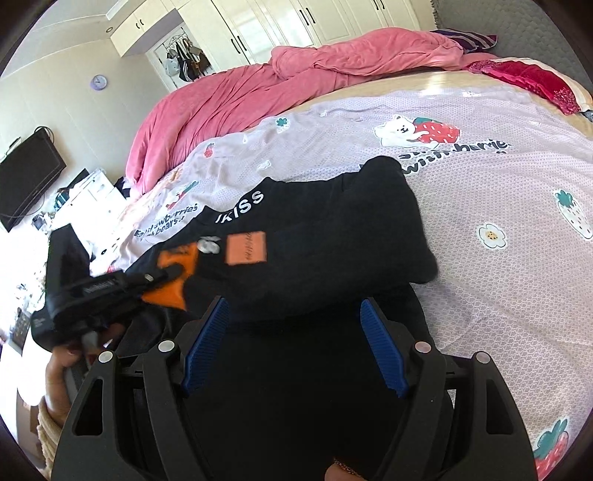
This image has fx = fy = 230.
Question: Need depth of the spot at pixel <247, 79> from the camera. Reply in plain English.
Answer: Its depth is about 90cm.

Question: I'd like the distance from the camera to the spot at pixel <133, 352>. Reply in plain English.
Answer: Around 22cm.

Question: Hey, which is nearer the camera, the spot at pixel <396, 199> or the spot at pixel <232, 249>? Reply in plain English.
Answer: It's the spot at pixel <396, 199>.

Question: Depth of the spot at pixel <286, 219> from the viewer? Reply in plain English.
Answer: Approximately 28cm.

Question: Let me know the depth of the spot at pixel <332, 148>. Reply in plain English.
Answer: The spot at pixel <332, 148> sits about 38cm away.

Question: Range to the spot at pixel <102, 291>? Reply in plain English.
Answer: Approximately 14cm.

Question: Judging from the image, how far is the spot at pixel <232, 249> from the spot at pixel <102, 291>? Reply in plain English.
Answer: Somewhere around 14cm.

